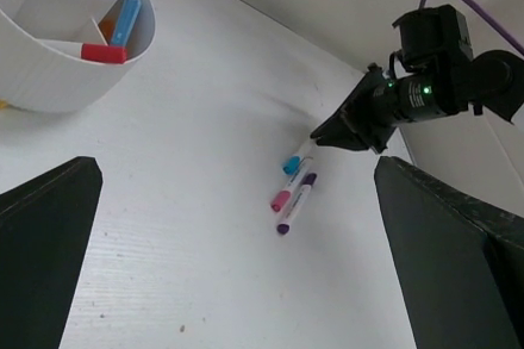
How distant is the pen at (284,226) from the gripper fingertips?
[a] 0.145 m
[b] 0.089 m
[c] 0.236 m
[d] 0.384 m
d
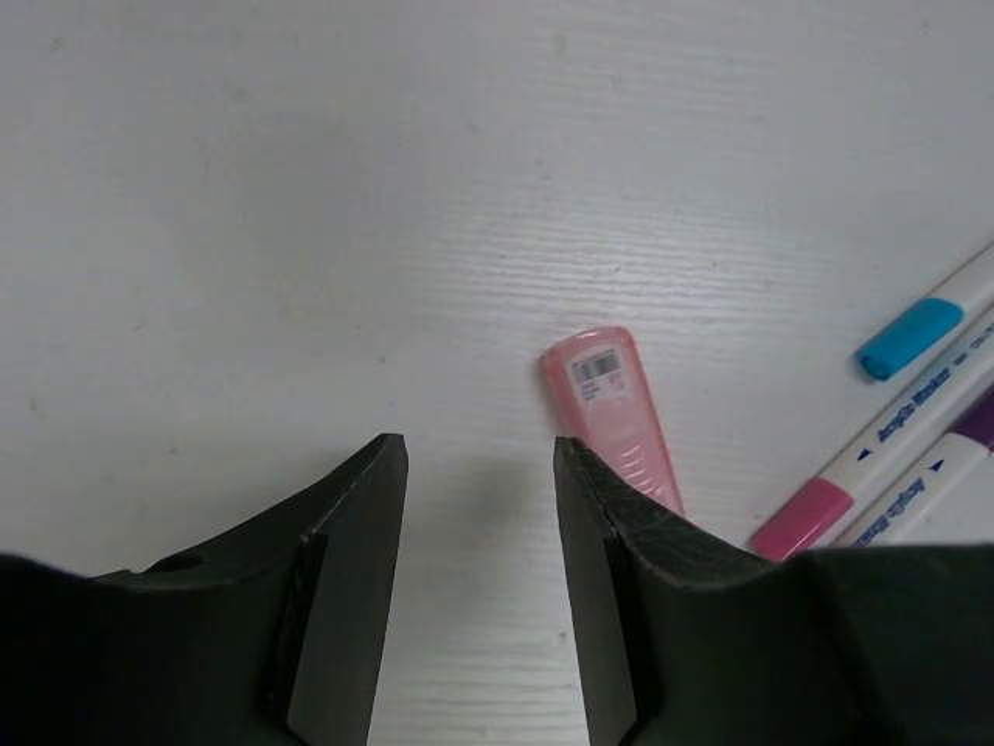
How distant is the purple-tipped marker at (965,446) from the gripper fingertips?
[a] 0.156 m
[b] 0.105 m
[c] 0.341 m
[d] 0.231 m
a
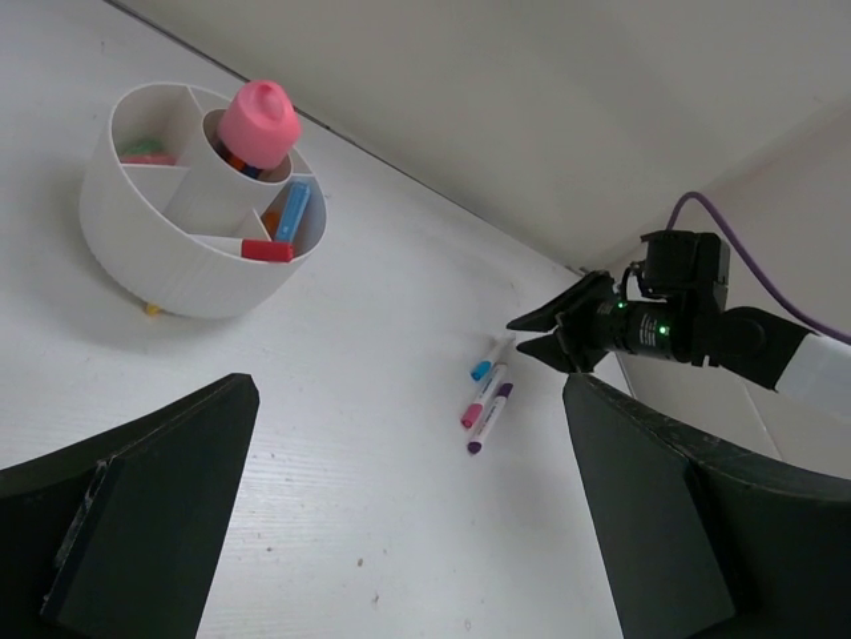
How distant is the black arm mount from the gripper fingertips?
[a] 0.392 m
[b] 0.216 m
a
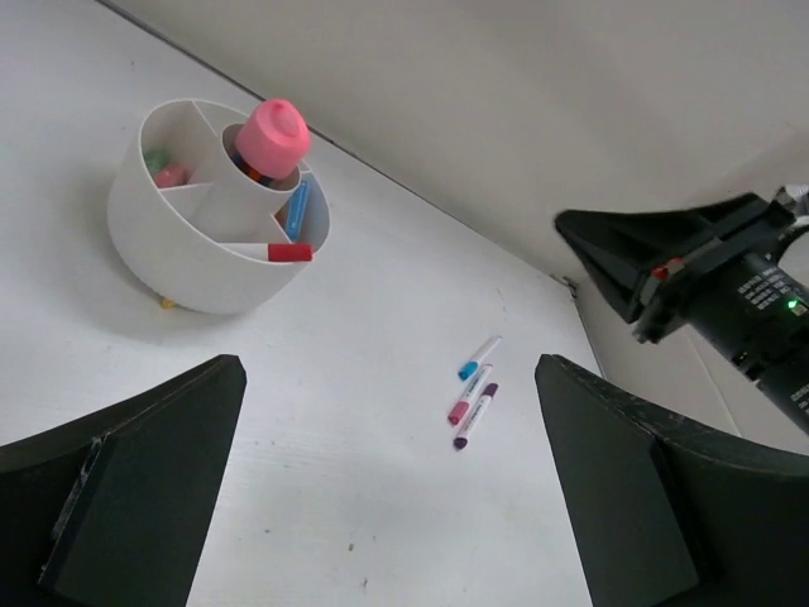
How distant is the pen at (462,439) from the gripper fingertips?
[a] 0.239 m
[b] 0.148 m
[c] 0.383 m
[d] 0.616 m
c
